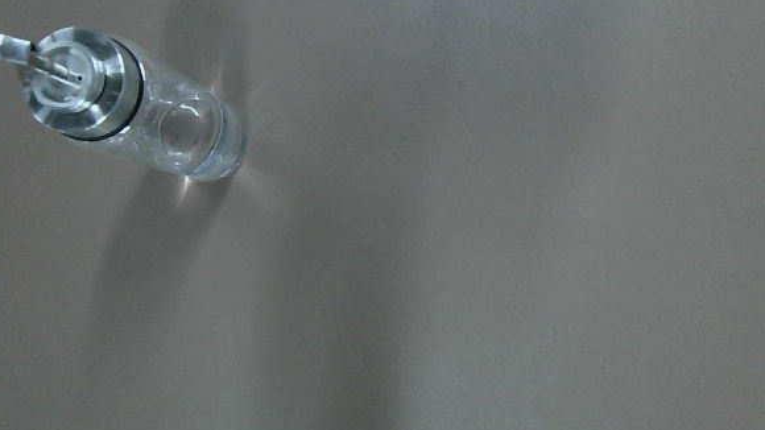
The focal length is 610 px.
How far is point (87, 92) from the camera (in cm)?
27.7
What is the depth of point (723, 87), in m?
0.423
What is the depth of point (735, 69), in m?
0.423
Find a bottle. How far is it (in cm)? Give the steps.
Location: (94, 89)
Edges: (93, 149), (130, 43)
Size in the image = sqrt((130 - 93)^2 + (149 - 43)^2) = 112 px
Physical size: about 5.6 cm
Distance from the camera = focal length * physical size / size in the image = 610 * 5.6 / 112 = 30.5 cm
